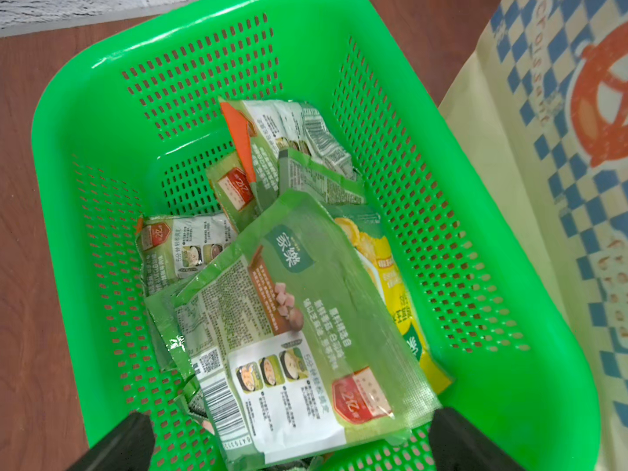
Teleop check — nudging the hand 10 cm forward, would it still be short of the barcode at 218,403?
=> Nope.
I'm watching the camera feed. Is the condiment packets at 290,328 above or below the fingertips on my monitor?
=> Above.
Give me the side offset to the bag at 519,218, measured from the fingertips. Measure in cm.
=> Right: 14.9 cm.
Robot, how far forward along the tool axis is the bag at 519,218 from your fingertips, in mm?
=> 121 mm.
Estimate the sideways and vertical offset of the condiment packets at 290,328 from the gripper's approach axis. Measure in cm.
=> Left: 0.2 cm / down: 3.0 cm.
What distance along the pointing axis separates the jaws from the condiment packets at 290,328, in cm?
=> 7.5 cm.
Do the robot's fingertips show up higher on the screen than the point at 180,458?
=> Yep.
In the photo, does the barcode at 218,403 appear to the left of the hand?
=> Yep.
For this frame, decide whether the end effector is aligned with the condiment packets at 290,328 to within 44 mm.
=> Yep.
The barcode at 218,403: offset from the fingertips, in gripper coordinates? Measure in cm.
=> Left: 5.1 cm / down: 8.5 cm / forward: 7.0 cm.
